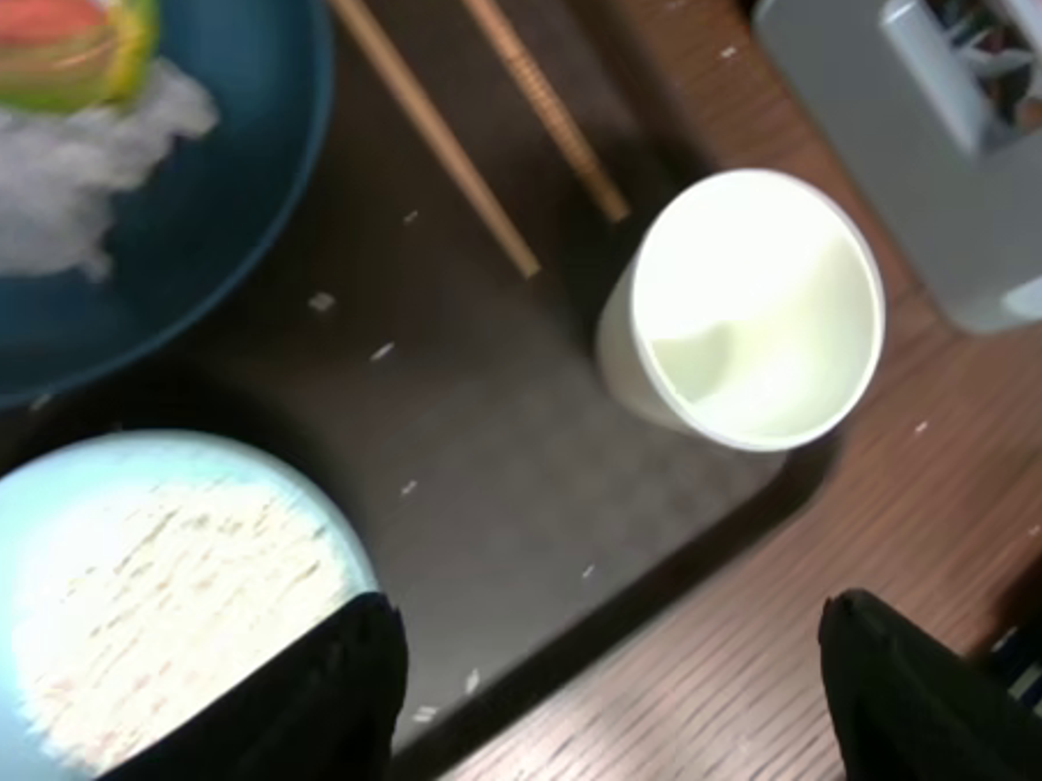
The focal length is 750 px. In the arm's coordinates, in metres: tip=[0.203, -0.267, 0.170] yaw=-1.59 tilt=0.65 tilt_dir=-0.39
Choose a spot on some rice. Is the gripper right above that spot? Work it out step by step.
Rice: at (183, 577)
Spot straight below the gripper: (471, 531)
Error right in the picture ≈ -0.088 m
Error up in the picture ≈ -0.013 m
Picture right, in the arm's axes = (cos(yaw), sin(yaw)) = (cos(-1.59), sin(-1.59)) = (-0.019, -1.000)
Picture up, in the arm's axes = (-sin(yaw), cos(yaw)) = (1.000, -0.019)
Move = error right * picture right + error up * picture up = -0.088 * (-0.019, -1.000) + (-0.013) * (1.000, -0.019) = (-0.011, 0.088) m
Goal = tip + move = (0.203, -0.267) + (-0.011, 0.088) = (0.192, -0.179) m
Distance to move = sqrt((-0.011)^2 + 0.088^2) = 0.089 m
Lined up (within 0.02 m)? 0.089 >= 0.02, so no
